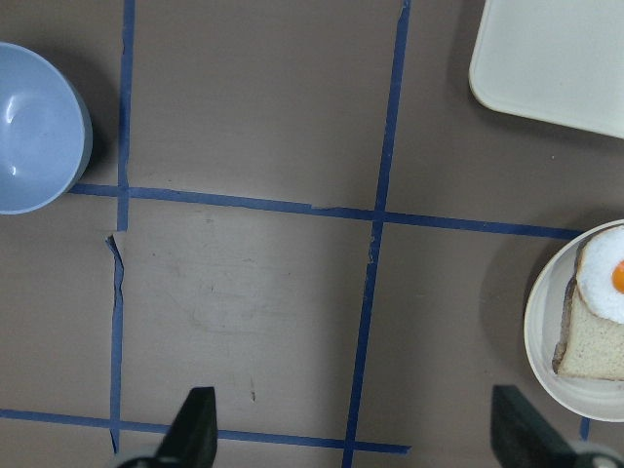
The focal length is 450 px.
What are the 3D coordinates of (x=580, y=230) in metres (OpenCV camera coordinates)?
(0.254, -0.005, 0.431)

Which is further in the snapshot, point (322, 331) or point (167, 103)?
point (322, 331)

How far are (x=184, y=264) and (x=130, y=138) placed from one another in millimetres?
125

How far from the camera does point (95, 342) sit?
17.41 inches

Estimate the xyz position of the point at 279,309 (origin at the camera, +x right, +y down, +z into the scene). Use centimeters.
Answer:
(-3.4, 7.2, 43.9)

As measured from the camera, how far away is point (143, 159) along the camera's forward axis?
1.360ft

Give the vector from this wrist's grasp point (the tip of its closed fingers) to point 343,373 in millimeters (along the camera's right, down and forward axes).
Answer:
(17, 80, 291)

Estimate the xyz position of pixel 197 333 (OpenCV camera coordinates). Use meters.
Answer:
(-0.115, 0.096, 0.442)

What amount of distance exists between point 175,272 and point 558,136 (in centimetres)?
38.0

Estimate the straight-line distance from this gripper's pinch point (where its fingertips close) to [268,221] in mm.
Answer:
280

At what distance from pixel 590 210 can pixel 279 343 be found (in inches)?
12.76

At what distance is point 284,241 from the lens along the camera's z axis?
0.43m

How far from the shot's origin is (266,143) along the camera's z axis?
41.4cm

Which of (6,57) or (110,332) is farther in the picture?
(110,332)

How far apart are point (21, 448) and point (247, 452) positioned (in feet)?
0.76

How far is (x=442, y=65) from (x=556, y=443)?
0.36m

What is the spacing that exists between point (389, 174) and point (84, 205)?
0.28 meters

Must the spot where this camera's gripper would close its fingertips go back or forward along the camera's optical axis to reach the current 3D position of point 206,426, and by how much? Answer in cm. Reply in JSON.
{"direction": "back", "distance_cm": 2.7}

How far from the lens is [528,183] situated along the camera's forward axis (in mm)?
423

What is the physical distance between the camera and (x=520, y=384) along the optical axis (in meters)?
0.46

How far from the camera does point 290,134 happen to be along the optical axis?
0.41m

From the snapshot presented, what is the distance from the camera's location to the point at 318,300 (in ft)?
1.44

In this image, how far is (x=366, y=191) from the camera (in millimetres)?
422

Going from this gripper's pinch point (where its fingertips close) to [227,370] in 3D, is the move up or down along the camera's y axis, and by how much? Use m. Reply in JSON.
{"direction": "down", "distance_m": 0.076}
